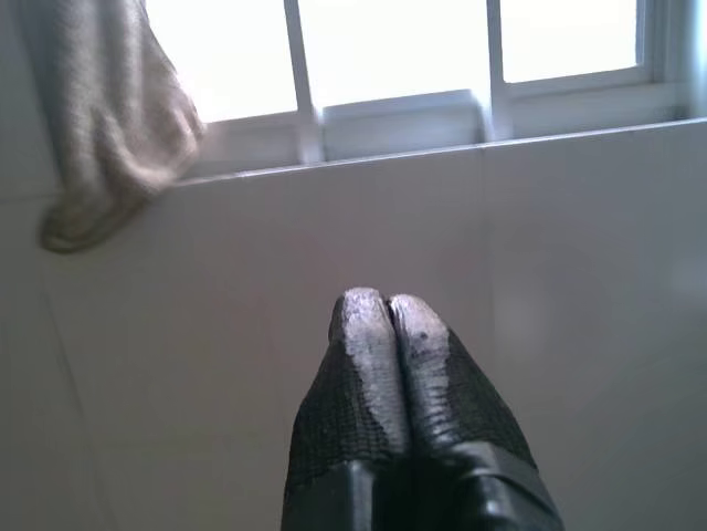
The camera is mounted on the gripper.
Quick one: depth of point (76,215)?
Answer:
Roughly 31.9 cm.
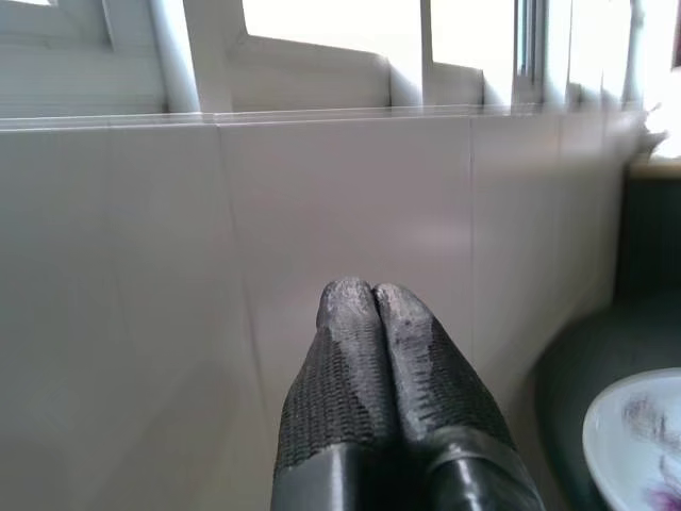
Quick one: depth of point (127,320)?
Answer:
Roughly 13.4 cm.
